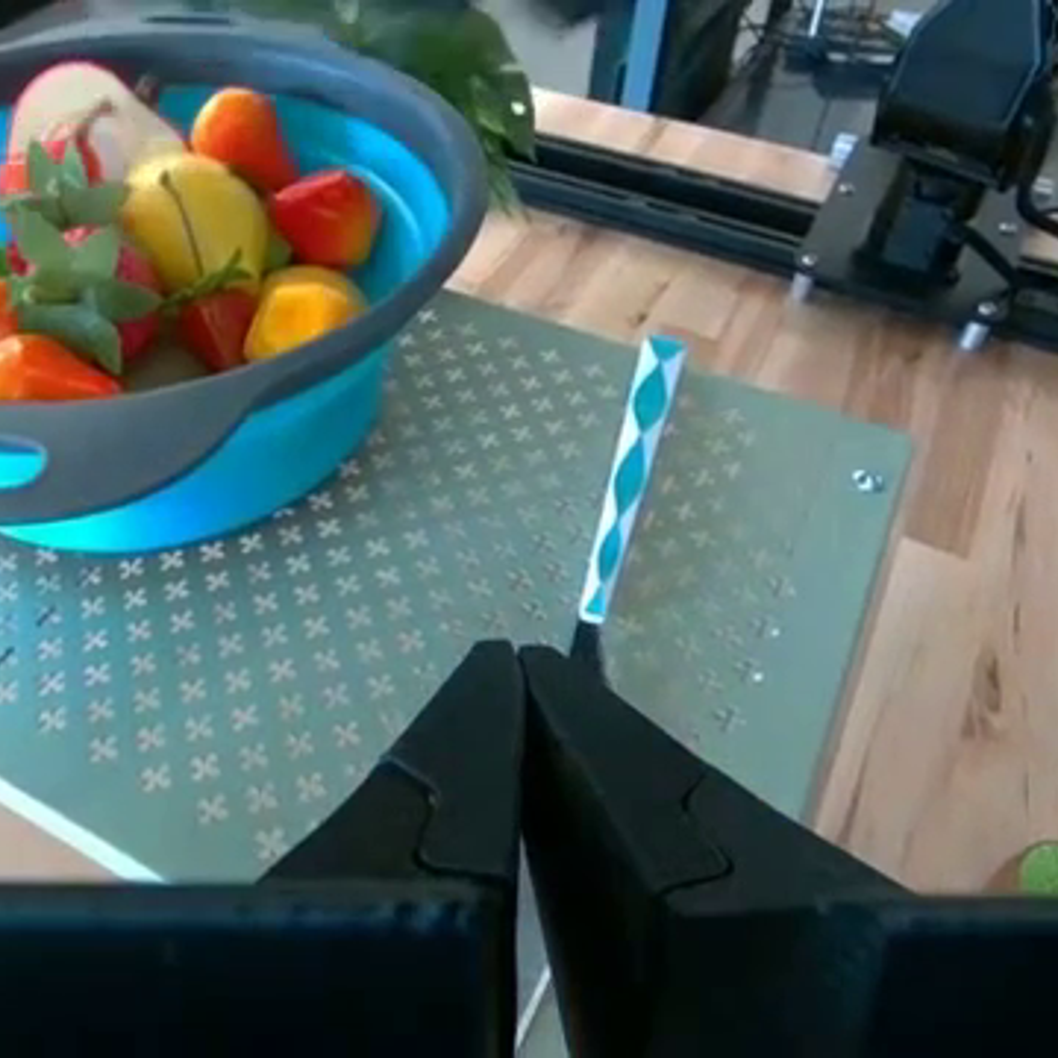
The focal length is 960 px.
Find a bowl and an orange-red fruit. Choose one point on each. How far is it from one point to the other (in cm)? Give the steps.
Bowl: pixel (139, 471), depth ≈ 17.4 cm
Orange-red fruit: pixel (321, 210), depth ≈ 28.5 cm
Difference across the image ≈ 8.9 cm
Depth difference = 28.5 - 17.4 = 11.1 cm
Distance = √(difference across the image² + depth difference²) = √(8.9² + 11.1²) = 14.2 cm
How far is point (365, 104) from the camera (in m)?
0.299
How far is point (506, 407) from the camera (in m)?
0.310
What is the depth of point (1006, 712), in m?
0.406
